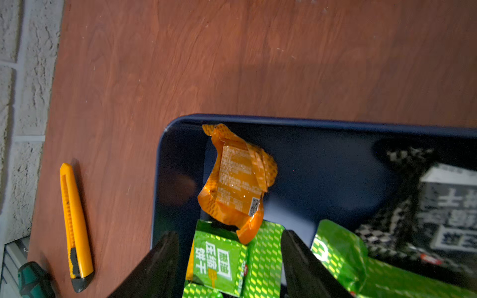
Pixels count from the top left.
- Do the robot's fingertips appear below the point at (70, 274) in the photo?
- no
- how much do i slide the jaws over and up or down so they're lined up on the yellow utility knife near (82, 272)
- left by 18.6 cm, down by 13.2 cm
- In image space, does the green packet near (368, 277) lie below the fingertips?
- yes
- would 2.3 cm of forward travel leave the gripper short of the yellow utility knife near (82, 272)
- yes
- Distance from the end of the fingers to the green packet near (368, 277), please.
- 6.9 cm
